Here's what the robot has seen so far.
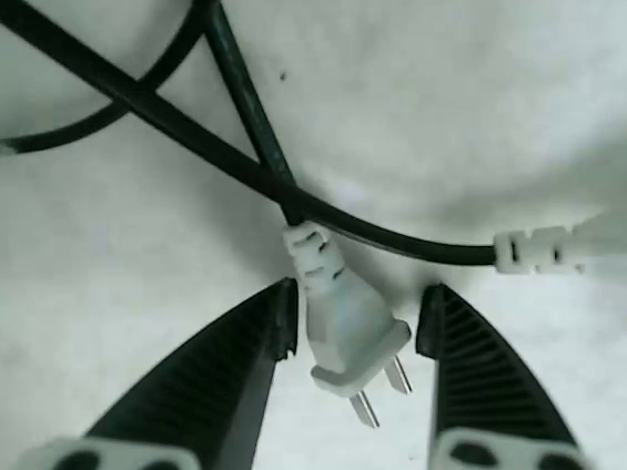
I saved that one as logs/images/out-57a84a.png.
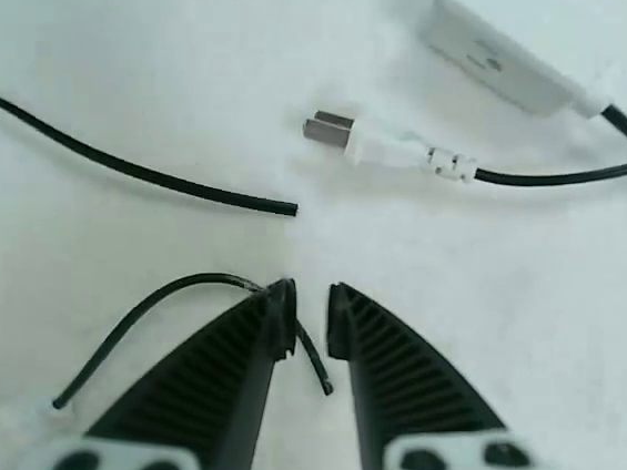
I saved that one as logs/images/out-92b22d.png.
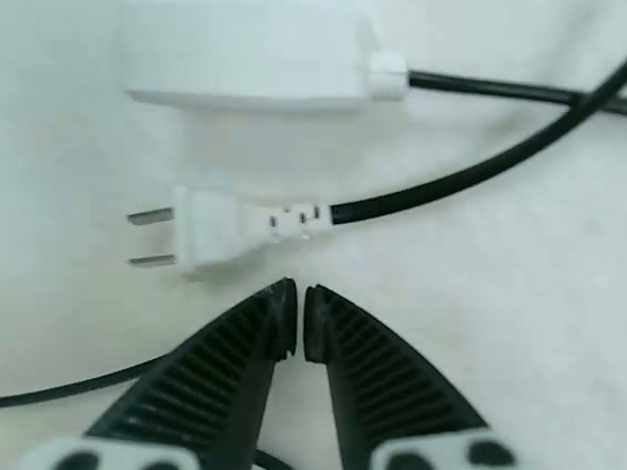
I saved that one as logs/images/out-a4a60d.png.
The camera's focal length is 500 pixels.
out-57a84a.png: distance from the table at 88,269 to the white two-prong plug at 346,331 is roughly 6.5 centimetres
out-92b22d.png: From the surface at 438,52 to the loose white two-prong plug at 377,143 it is 4.2 centimetres.
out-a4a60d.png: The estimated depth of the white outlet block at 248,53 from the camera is 9.4 centimetres.
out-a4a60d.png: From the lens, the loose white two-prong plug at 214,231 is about 13.8 centimetres away.
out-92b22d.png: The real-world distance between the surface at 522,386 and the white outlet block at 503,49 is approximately 10.3 centimetres.
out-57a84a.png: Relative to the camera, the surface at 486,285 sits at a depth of 11.3 centimetres.
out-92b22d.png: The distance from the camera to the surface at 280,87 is 17.0 centimetres.
